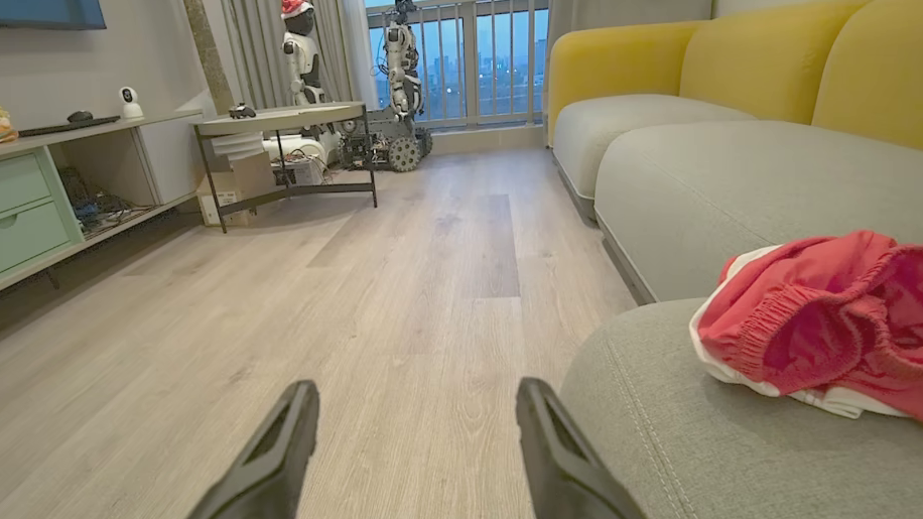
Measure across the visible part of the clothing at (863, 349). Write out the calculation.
Real span ≈ 11.5 cm
Edge pixels: (850, 416), (887, 237)
Span in the image = √((887 − 850)² + (416 − 237)²) = 183 px
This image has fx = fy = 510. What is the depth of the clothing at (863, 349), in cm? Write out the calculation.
Distance = focal length × real span ÷ span in the image = 510 × 11.5 ÷ 183 = 32.0 cm
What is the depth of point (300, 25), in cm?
302.5
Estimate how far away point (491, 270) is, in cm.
159.9
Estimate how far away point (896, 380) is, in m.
0.296
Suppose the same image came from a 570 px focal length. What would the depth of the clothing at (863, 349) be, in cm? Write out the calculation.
Distance = focal length × real span ÷ span in the image = 570 × 11.5 ÷ 183 = 35.8 cm
